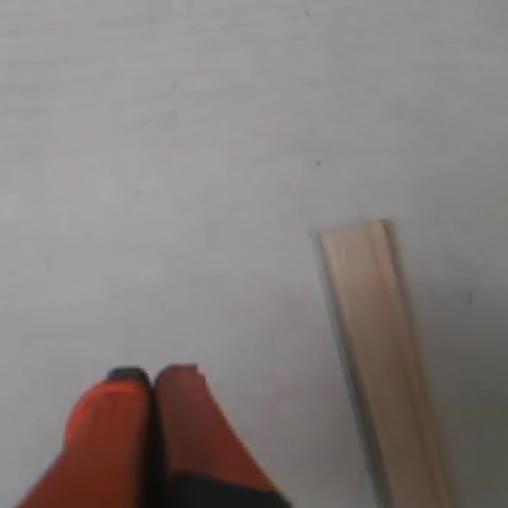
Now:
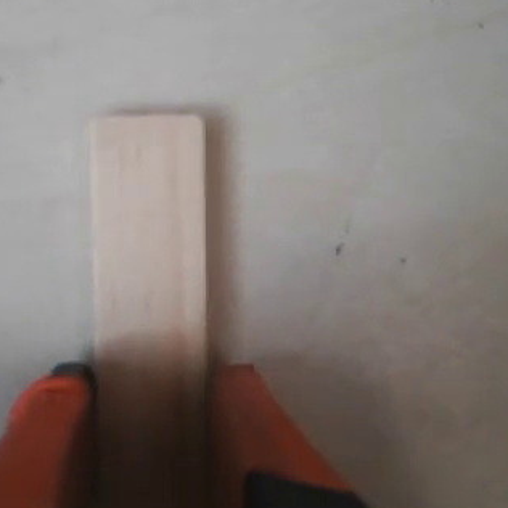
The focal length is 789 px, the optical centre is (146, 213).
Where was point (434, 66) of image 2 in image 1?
[497, 241]
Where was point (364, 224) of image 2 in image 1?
[451, 311]
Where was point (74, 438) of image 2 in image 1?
on the gripper
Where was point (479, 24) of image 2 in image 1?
out of view
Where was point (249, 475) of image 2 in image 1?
on the gripper
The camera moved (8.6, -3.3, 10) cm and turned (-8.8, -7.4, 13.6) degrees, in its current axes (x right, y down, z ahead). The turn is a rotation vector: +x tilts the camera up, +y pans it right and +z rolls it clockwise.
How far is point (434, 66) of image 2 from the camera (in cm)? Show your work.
Match in image 1: (497, 241)
Lens distortion: small
Corrected for the turn = (497, 241) rotated by (8.8, 7.4, -13.6) degrees = (614, 14)
Shift in x = 614 - 434 = 180 px
Pixels from centre = 614 - 146 = 468 px
Depth = (focal length * move right - pixels from centre * move ahead) / shift = (789 * 8.6 - 468 * 10) / 180 = (6785.4 - 4680) / 180 = 2105.4 / 180 = 11.7 cm
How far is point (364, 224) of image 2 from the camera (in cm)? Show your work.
Match in image 1: (451, 311)
Lens distortion: small
Corrected for the turn = (451, 311) rotated by (8.8, 7.4, -13.6) degrees = (575, 101)
Shift in x = 575 - 364 = 211 px
Pixels from centre = 575 - 146 = 429 px
Depth = (focal length * move right - pixels from centre * move ahead) / shift = (789 * 8.6 - 429 * 10) / 211 = (6785.4 - 4290) / 211 = 2495.4 / 211 = 11.8 cm
